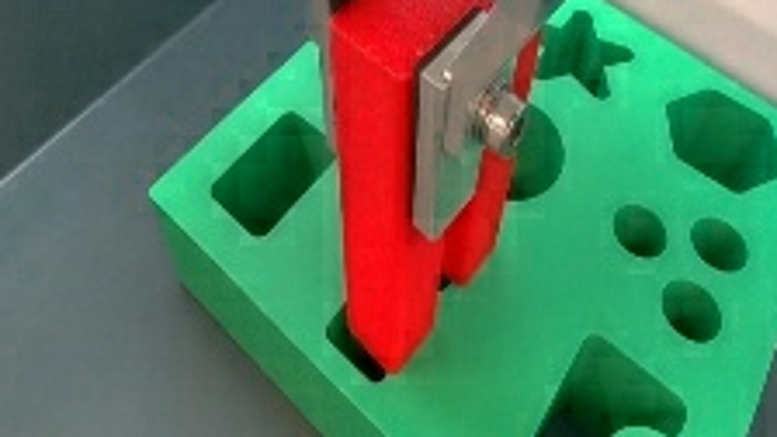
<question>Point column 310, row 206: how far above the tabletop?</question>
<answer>49 mm</answer>
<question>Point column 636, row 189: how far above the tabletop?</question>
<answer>48 mm</answer>
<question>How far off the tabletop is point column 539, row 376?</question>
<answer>48 mm</answer>
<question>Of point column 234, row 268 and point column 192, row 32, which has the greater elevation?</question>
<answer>point column 234, row 268</answer>
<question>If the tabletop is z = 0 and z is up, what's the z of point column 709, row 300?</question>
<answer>46 mm</answer>
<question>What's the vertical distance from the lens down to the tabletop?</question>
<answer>219 mm</answer>
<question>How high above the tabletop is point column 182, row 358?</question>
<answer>0 mm</answer>
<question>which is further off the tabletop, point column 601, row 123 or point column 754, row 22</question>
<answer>point column 754, row 22</answer>
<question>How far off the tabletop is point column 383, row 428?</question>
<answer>48 mm</answer>
